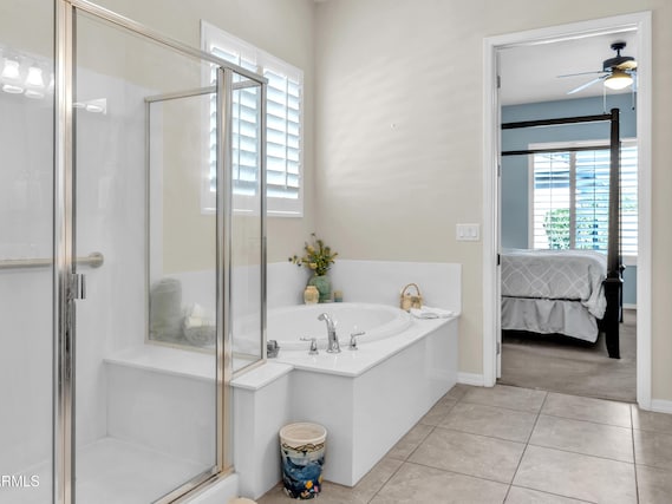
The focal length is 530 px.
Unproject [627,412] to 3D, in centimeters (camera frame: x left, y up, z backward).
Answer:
(-166, -91, -302)

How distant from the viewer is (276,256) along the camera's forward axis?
377 centimetres

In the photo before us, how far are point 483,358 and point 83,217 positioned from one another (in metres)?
2.77

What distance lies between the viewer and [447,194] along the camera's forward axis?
3.66 m

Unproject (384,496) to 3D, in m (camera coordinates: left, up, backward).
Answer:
(-0.19, -0.96, -2.07)

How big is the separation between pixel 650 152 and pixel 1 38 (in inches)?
124

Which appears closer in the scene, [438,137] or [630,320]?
[438,137]

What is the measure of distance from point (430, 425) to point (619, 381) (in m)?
1.63

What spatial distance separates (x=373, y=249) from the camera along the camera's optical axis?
3.96 m

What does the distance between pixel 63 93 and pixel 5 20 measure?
15.1 inches

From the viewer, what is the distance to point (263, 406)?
6.86 feet

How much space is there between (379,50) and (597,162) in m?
4.35

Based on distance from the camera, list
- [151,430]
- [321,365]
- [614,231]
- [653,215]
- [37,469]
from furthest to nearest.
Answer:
[614,231]
[653,215]
[321,365]
[151,430]
[37,469]

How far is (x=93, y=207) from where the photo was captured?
1553 mm

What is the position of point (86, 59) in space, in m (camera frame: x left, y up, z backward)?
(0.70, 0.54, -1.49)

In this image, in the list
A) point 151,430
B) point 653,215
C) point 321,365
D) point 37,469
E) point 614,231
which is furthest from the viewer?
point 614,231

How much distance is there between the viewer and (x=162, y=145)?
1823 millimetres

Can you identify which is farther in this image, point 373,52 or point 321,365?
point 373,52

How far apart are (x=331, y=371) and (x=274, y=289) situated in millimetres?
1578

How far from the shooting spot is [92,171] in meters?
1.55

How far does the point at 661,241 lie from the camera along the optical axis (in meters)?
3.01

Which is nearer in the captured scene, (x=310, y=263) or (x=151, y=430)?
(x=151, y=430)

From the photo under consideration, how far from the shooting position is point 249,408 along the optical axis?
2.04 meters
